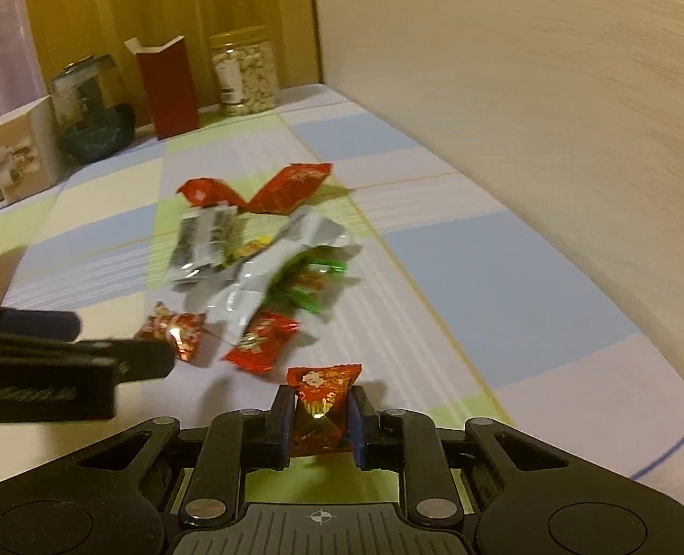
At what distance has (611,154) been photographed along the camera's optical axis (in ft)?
0.645

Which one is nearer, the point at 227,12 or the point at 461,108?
the point at 461,108

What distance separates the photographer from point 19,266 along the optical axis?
1.026 feet

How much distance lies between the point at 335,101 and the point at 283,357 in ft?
1.626

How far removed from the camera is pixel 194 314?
22.4 cm

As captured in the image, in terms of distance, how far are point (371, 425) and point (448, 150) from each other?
1.150 feet

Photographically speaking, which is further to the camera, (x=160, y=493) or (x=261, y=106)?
(x=261, y=106)

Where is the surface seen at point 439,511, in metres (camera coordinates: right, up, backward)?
(0.017, -0.038, -0.055)

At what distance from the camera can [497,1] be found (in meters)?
0.234

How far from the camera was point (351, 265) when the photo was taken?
264 mm

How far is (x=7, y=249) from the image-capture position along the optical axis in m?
0.348

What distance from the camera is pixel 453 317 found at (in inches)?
8.76

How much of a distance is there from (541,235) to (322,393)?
0.236 m

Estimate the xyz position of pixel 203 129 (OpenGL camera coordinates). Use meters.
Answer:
(-0.205, 0.225, -0.537)

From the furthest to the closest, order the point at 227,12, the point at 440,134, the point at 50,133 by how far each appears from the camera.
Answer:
the point at 227,12, the point at 50,133, the point at 440,134

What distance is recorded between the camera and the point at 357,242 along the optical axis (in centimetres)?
28.4

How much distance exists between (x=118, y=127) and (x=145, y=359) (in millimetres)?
515

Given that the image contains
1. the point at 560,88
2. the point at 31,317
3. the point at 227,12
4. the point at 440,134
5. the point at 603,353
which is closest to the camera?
the point at 31,317

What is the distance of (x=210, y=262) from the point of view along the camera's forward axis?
24.7 centimetres

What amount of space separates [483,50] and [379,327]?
24.7 centimetres

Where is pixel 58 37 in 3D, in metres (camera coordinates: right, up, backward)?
(-0.473, 0.425, -0.449)

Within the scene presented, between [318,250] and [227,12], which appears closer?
[318,250]

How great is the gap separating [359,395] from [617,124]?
219 mm
